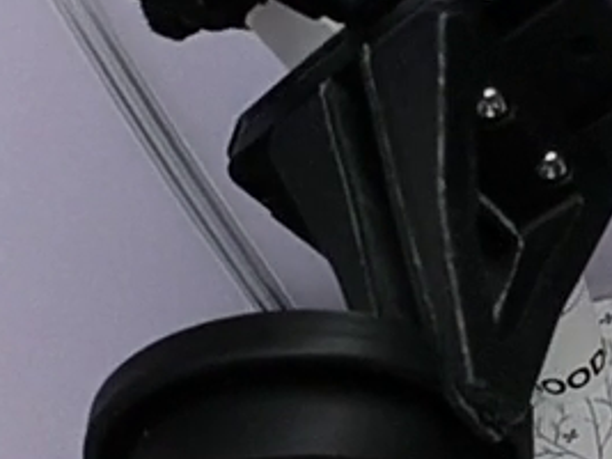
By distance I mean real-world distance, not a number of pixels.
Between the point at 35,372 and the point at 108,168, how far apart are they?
0.235m

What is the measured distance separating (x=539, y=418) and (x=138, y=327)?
1.474ft

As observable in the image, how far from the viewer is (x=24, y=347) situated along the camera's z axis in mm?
731

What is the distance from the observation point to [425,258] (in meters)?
0.132

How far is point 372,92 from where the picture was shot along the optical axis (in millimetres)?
156

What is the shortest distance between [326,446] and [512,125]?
0.076 metres

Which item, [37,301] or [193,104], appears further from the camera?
[193,104]

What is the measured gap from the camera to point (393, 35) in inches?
6.11

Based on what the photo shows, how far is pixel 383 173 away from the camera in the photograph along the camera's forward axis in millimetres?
157

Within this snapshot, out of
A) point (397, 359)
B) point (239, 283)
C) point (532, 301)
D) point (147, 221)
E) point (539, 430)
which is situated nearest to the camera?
point (397, 359)

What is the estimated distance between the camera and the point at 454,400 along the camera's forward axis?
0.120 meters

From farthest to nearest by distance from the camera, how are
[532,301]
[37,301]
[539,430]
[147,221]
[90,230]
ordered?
1. [147,221]
2. [90,230]
3. [37,301]
4. [539,430]
5. [532,301]

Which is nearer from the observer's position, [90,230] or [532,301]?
[532,301]

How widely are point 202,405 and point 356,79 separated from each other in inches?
3.09

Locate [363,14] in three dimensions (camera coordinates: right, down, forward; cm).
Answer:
(1.2, -4.9, 17.6)

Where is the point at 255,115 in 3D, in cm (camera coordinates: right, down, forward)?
(-1.3, -2.8, 19.5)

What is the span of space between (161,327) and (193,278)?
7.3cm

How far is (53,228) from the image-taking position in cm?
77.8

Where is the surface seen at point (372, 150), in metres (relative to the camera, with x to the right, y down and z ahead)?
(0.014, -0.016, 0.160)

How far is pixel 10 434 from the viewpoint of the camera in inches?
27.67

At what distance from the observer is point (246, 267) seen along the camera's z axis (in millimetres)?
942

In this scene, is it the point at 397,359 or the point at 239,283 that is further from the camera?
the point at 239,283

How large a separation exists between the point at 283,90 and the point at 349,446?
98 mm
